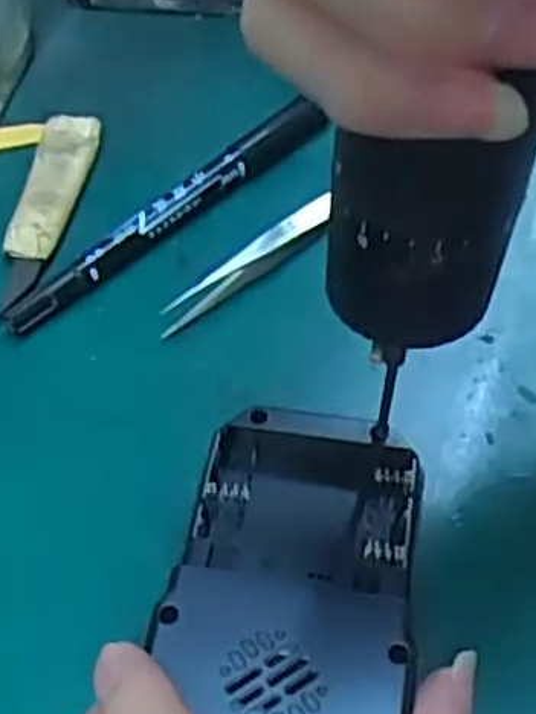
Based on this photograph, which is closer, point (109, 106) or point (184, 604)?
point (184, 604)

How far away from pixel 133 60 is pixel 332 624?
233 millimetres

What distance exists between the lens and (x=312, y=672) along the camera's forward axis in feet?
0.669

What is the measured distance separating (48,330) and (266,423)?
0.078 metres

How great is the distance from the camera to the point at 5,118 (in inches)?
13.50

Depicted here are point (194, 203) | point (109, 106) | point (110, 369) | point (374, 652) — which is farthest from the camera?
point (109, 106)

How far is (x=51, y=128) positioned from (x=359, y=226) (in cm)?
17.8

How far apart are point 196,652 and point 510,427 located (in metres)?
0.137

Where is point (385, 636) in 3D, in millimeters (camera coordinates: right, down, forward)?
(25, 60, 209)

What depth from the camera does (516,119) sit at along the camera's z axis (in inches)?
5.54

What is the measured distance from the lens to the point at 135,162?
33.3 centimetres

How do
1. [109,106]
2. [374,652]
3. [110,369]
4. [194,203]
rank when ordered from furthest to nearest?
1. [109,106]
2. [194,203]
3. [110,369]
4. [374,652]

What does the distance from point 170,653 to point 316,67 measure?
0.408 ft

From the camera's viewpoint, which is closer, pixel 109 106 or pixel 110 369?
pixel 110 369

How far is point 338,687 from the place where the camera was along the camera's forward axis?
0.202 meters

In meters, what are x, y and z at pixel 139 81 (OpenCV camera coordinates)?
(-0.046, -0.098, 0.354)

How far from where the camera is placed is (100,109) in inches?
13.49

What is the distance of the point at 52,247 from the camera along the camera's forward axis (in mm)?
300

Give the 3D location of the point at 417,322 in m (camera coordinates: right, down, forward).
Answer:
(0.029, -0.006, 0.192)

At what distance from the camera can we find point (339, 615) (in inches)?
8.34

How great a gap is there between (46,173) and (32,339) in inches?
2.44

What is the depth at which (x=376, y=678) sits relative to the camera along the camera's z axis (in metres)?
0.203
